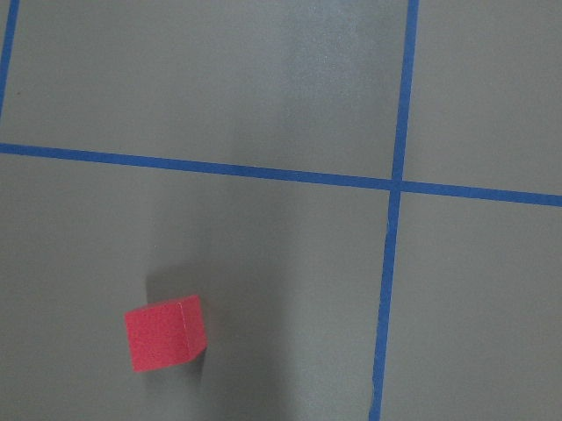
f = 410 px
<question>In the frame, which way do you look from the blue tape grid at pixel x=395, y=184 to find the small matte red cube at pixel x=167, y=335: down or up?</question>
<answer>Down.</answer>
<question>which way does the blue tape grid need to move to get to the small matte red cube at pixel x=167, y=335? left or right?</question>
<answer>Left.</answer>
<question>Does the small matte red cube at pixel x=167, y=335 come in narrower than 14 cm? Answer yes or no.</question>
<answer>Yes.</answer>
